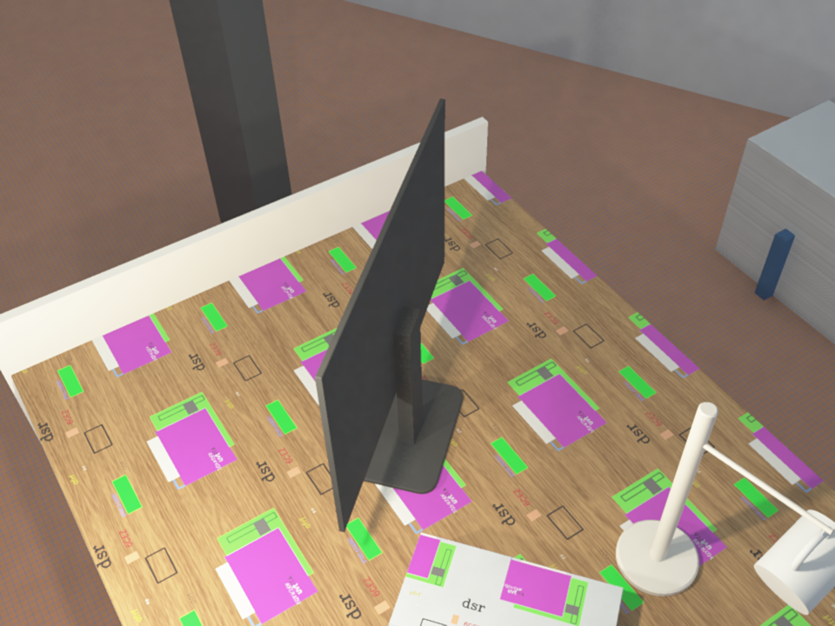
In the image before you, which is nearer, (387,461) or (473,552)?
(473,552)

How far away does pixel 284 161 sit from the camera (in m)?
2.474

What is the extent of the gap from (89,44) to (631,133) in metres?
2.122

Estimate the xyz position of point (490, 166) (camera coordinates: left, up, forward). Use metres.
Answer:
(-0.242, 0.488, 3.131)

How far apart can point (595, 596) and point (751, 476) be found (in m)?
0.311

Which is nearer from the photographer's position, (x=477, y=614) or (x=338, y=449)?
(x=338, y=449)

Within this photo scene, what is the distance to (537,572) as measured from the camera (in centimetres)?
133.4

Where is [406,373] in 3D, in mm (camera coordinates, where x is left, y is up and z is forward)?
(16, -90, 1404)

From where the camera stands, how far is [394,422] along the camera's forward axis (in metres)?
1.570

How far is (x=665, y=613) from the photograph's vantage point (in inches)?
53.00

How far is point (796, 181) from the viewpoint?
96.44 inches

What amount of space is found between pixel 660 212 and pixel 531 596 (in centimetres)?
189.7

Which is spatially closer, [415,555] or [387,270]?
[387,270]

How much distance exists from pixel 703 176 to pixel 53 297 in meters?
2.176

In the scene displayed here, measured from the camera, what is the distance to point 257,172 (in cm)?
244.8

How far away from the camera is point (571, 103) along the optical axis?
336.6cm

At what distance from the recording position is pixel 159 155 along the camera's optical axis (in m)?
3.206
